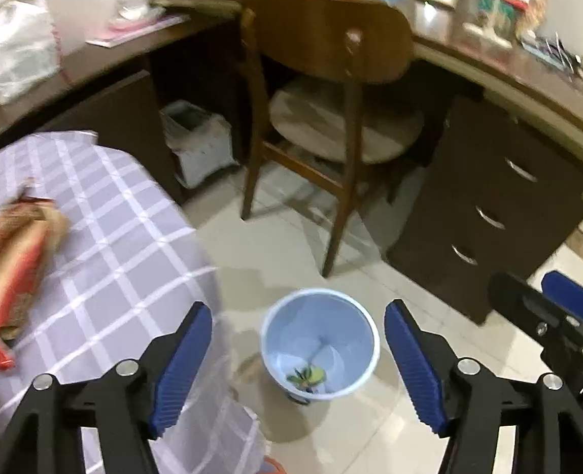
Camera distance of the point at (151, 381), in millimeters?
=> Maybe 72 millimeters.
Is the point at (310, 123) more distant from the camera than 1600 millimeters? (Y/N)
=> N
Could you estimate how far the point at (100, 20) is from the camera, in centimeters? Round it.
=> About 76 centimeters.
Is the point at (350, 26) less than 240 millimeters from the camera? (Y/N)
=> N
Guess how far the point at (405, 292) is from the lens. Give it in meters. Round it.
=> The depth is 0.97 meters.
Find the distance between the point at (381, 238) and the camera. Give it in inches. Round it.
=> About 44 inches.
